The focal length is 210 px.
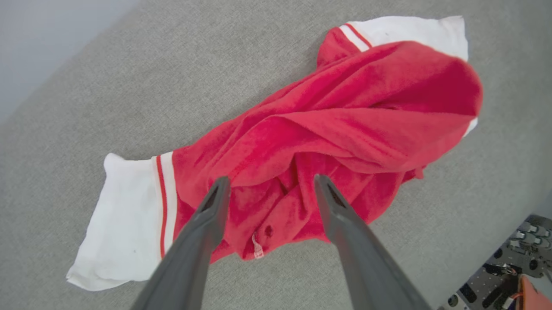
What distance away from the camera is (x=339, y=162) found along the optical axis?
0.166 m

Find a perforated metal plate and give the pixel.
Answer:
(504, 276)

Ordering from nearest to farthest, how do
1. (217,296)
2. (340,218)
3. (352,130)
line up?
(340,218), (352,130), (217,296)

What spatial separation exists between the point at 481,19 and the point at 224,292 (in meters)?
0.398

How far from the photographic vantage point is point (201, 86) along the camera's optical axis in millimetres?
209

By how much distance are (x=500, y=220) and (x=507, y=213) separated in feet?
0.039

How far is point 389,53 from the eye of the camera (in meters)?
0.161

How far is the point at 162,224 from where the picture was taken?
193 millimetres

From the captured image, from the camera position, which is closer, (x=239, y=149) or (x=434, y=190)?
(x=239, y=149)

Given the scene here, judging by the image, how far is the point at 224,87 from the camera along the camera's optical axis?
0.684ft

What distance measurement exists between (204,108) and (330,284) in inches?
8.52

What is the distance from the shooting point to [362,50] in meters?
0.190

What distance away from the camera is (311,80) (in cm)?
16.1

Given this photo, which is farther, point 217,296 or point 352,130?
point 217,296

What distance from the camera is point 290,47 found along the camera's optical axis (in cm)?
21.0

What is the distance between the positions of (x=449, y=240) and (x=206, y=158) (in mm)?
267

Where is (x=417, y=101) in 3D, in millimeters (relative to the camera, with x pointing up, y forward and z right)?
(37, 163, 112)

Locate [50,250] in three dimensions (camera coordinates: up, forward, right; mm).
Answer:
(-107, 205, -233)
